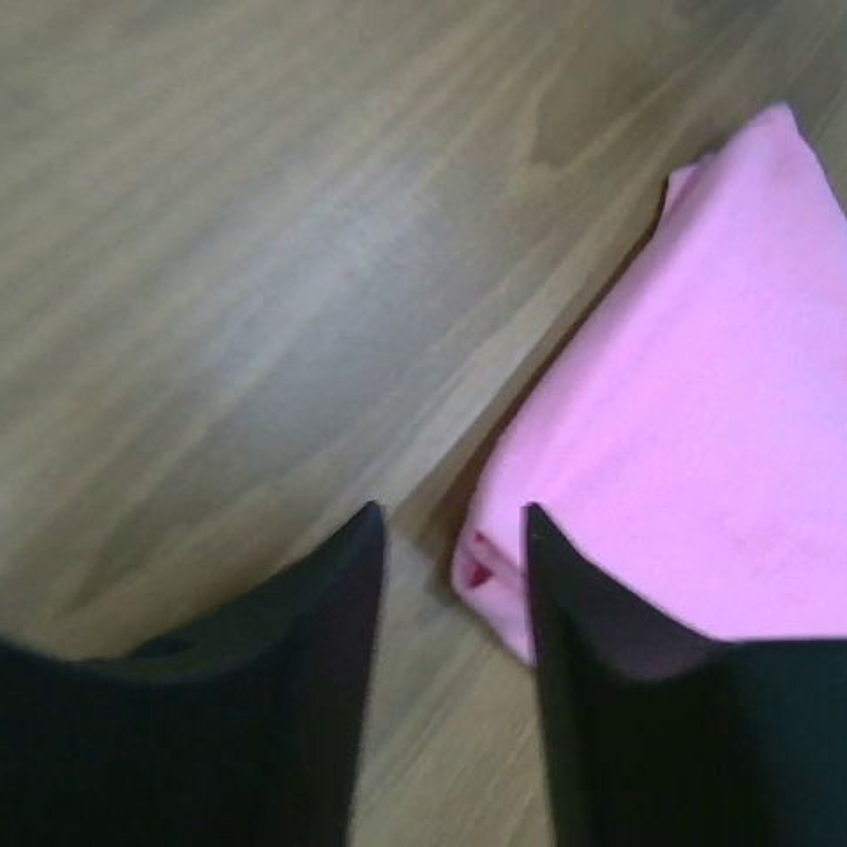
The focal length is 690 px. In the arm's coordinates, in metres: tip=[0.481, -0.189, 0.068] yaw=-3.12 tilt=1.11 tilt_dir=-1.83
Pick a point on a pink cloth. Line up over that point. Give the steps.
Pink cloth: pixel (750, 440)
Going straight down, the gripper lands at: (367, 515)
Error right in the picture ≈ 0.133 m
Error up in the picture ≈ 0.027 m
Picture right, in the arm's axes = (cos(yaw), sin(yaw)) = (cos(-3.12), sin(-3.12)) = (-1.000, -0.022)
Picture up, in the arm's axes = (-sin(yaw), cos(yaw)) = (0.022, -1.000)
Move = error right × picture right + error up × picture up = 0.133 × (-1.000, -0.022) + 0.027 × (0.022, -1.000) = (-0.132, -0.030) m
Goal = tip + move = (0.481, -0.189) + (-0.132, -0.030) = (0.349, -0.219) m
Length of the move = √((-0.132)² + (-0.030)²) = 0.135 m
Lined up before moving (within 0.02 m)? 0.135 ≥ 0.02, so no
